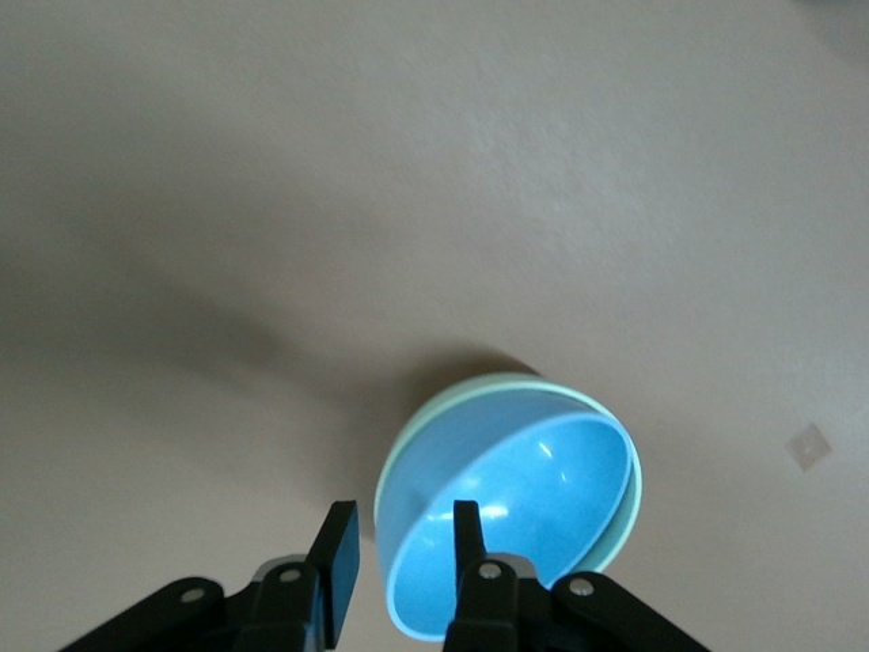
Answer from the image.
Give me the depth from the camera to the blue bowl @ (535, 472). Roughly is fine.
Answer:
around 28 centimeters
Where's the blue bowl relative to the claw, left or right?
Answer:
right
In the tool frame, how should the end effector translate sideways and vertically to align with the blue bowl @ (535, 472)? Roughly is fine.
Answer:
6 centimeters right / 2 centimeters down
